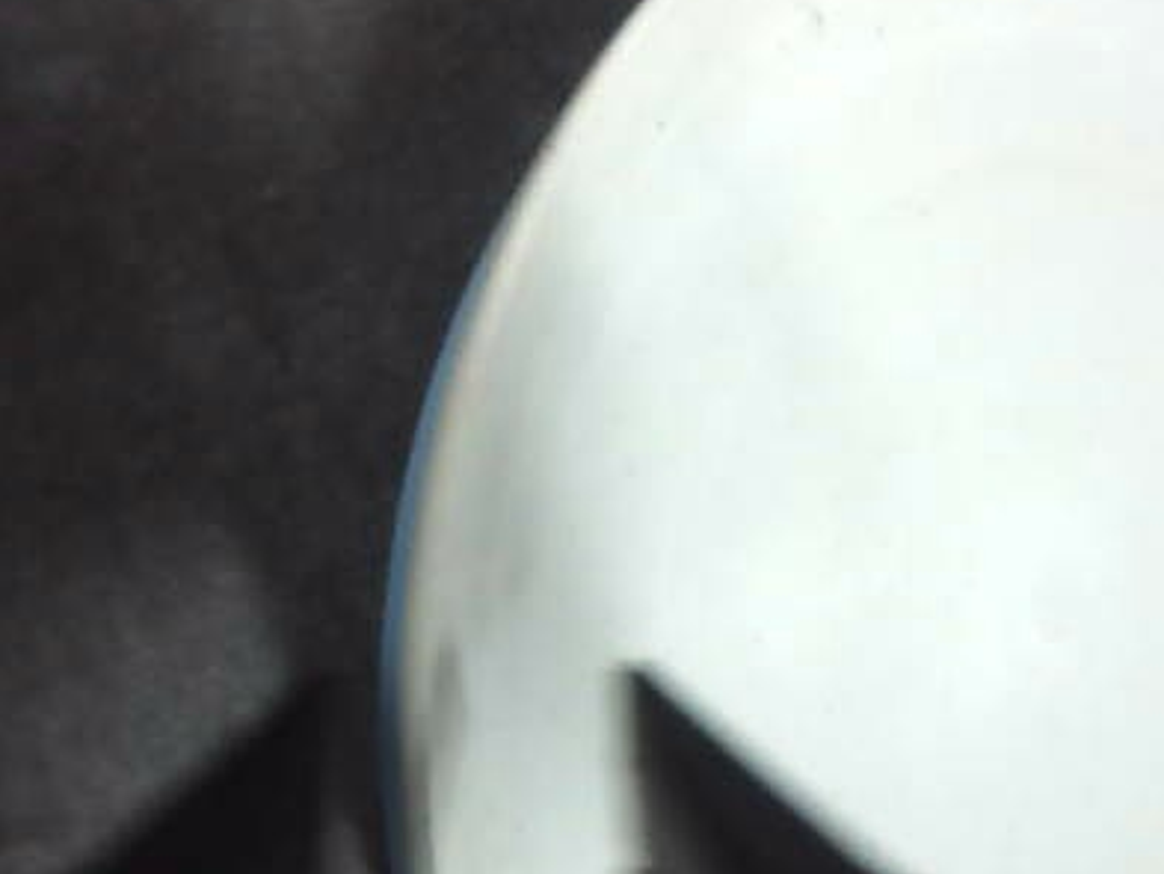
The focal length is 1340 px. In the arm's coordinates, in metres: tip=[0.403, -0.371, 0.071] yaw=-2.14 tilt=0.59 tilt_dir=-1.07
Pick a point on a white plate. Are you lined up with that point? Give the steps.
White plate: pixel (925, 380)
Going straight down, the gripper lands at: (459, 698)
Error right in the picture ≈ 0.068 m
Error up in the picture ≈ 0.037 m
Picture right, in the arm's axes = (cos(yaw), sin(yaw)) = (cos(-2.14), sin(-2.14)) = (-0.539, -0.842)
Picture up, in the arm's axes = (-sin(yaw), cos(yaw)) = (0.842, -0.539)
Move = error right · picture right + error up · picture up = 0.068 · (-0.539, -0.842) + 0.037 · (0.842, -0.539) = (-0.005, -0.077) m
New position = tip + move = (0.403, -0.371) + (-0.005, -0.077) = (0.398, -0.448) m
Distance to move = √((-0.005)² + (-0.077)²) = 0.077 m
Lined up (within 0.02 m)? 0.077 ≥ 0.02, so no
